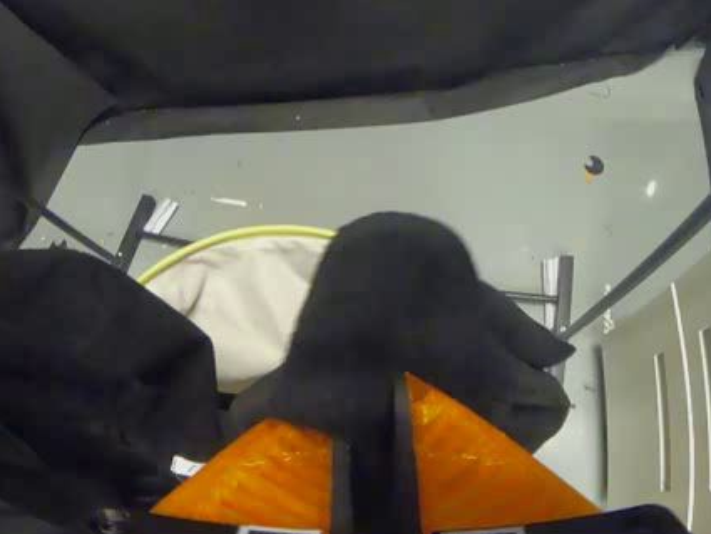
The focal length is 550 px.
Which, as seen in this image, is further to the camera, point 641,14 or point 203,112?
point 203,112

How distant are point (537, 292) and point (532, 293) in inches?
0.42

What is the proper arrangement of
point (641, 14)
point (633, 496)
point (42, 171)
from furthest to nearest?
1. point (42, 171)
2. point (641, 14)
3. point (633, 496)

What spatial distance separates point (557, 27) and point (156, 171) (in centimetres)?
90.6

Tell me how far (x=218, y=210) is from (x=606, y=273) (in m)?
0.741

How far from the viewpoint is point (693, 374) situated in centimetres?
46.3

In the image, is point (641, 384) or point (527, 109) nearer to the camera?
point (641, 384)

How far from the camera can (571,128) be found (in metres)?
1.008

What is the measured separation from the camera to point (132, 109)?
1.119 metres

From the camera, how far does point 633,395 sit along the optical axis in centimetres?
62.0

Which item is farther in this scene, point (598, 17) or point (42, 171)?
point (42, 171)

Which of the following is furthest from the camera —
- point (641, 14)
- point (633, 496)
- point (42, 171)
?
point (42, 171)

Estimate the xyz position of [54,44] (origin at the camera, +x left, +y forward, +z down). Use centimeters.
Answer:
(64.4, 89.5, -48.6)

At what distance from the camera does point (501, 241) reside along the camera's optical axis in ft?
3.064

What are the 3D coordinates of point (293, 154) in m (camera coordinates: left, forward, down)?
(0.126, 1.049, -0.253)

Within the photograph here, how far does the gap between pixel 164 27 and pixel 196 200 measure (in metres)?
0.391

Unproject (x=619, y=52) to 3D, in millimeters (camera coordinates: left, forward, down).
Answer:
(-593, 988, -513)

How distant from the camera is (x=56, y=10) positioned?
2.635 feet

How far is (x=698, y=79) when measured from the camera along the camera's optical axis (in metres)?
1.003

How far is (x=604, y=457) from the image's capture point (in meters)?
0.744

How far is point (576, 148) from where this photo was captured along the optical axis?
38.99 inches

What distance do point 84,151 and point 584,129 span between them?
3.703 feet

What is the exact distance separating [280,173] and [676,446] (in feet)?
2.843
